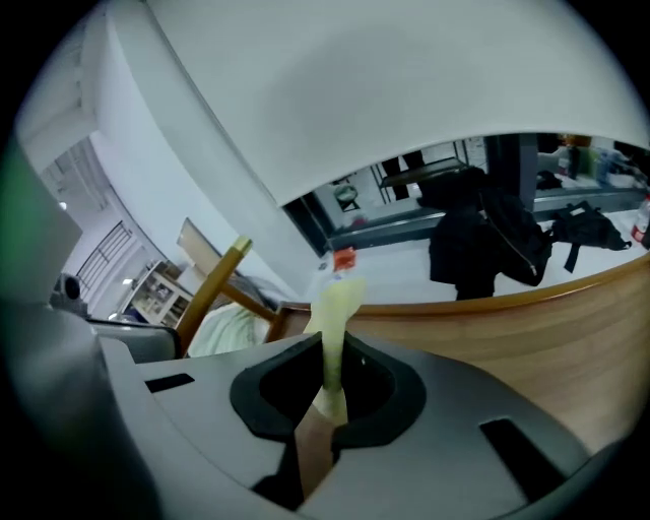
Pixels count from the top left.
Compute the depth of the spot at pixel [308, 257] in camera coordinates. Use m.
0.763
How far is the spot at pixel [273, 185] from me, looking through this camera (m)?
0.538
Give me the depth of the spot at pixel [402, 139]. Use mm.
304
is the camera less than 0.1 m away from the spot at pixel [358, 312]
Nope.
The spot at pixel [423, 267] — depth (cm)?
49.2
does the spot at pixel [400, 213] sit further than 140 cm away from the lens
Nope.
